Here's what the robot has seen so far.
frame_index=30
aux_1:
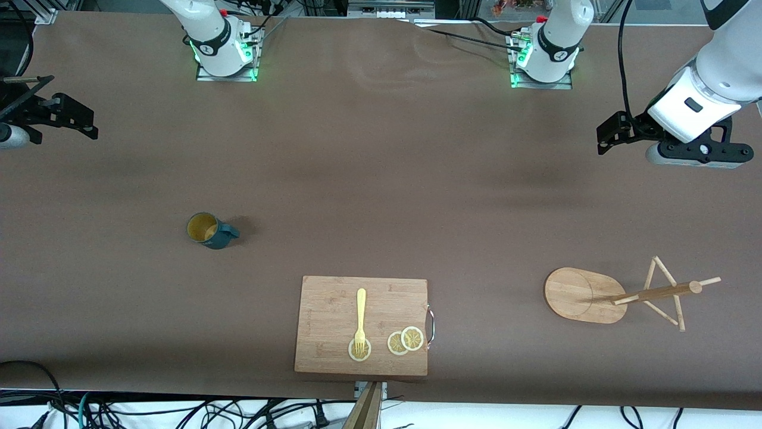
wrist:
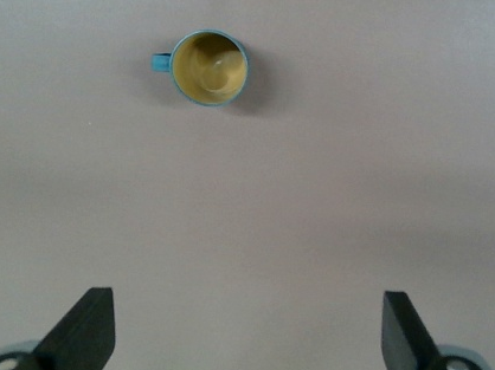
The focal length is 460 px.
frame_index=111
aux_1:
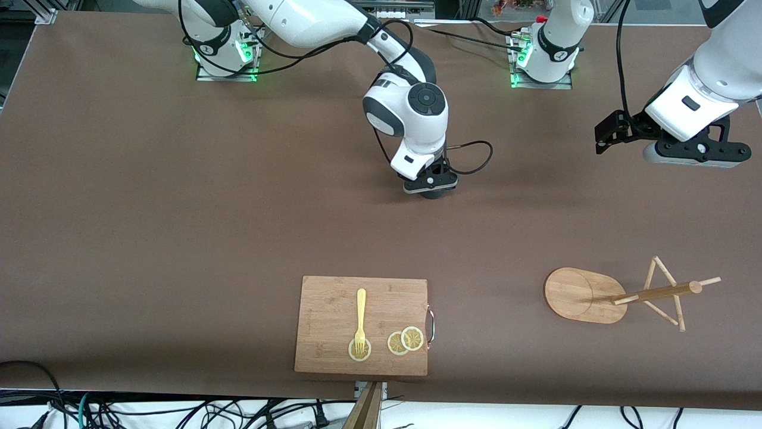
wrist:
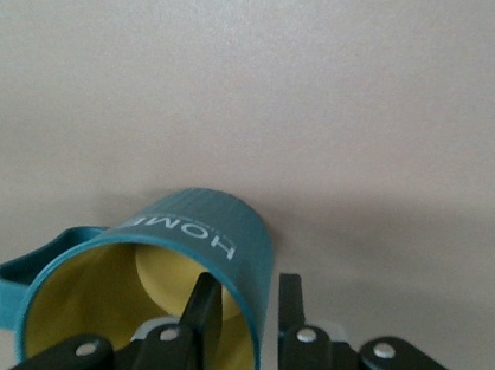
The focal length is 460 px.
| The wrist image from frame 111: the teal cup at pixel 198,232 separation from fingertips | 31 millimeters |
